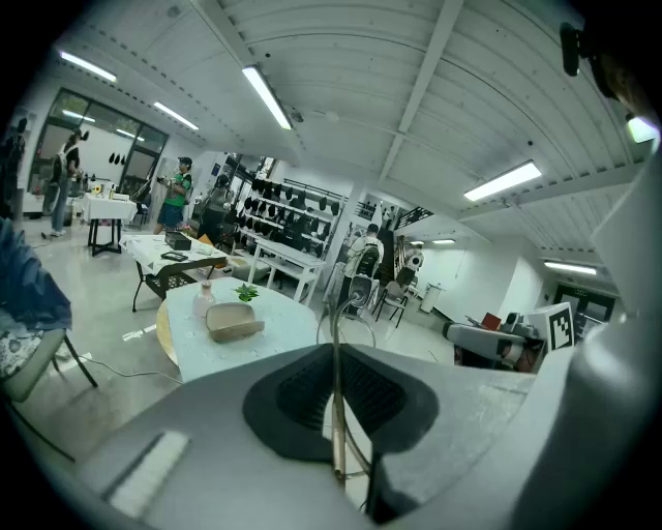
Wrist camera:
How far from the camera would you say the spot at pixel [259, 275] is (m)? Return JSON. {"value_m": 2.37}
Is the spot at pixel [462, 317] farther from the camera than the spot at pixel [380, 341]? Return JSON. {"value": true}
Can you tell how far the spot at pixel [236, 235] is from the camera (m)? Return JSON. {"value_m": 2.98}
Compute the depth of the spot at pixel [316, 314] in camera coordinates. [m] Return JSON. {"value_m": 2.19}
In this image, which is closer: the spot at pixel [328, 275] or the spot at pixel [382, 305]? Return JSON. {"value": "spot at pixel [382, 305]"}
Tell me how far it is between the spot at pixel [380, 341] and the spot at pixel [259, 275]. [m] Return JSON. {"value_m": 2.11}
Roughly how far is the spot at pixel [236, 235] from the spot at pixel [316, 314] in the actual scene (m)? Return JSON. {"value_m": 2.38}
